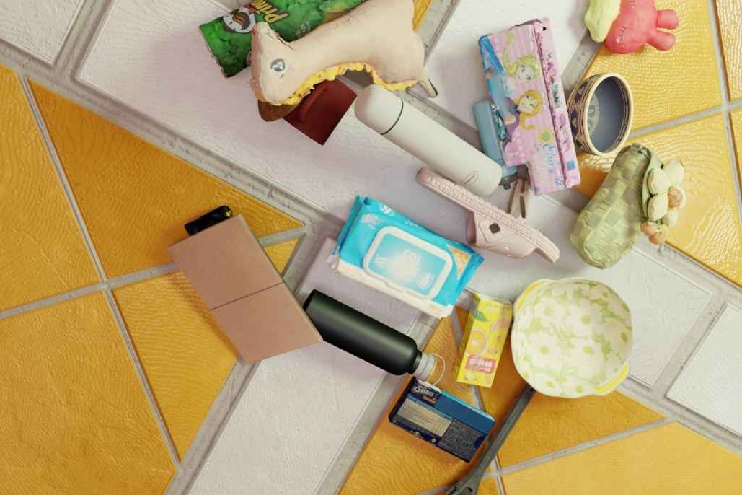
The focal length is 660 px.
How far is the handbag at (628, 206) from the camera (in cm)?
93.7
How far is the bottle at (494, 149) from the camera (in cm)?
93.9
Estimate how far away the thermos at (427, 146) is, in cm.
86.3
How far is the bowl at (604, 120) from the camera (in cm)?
92.7
